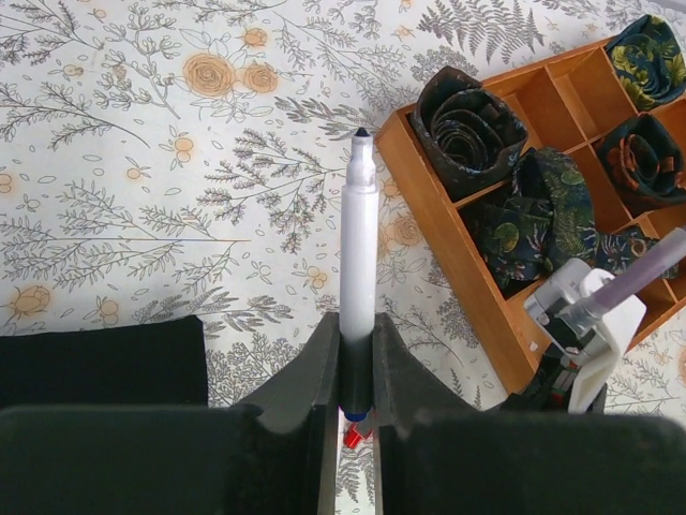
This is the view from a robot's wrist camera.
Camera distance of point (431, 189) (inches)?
Somewhere near 14.2 inches.
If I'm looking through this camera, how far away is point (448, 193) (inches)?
It's roughly 14.3 inches from the lens.
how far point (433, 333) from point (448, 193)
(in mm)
About 113 millimeters apart.
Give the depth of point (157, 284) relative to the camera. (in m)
0.324 meters, roughly.
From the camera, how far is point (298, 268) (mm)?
356 millimeters from the camera.
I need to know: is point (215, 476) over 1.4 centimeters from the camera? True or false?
True
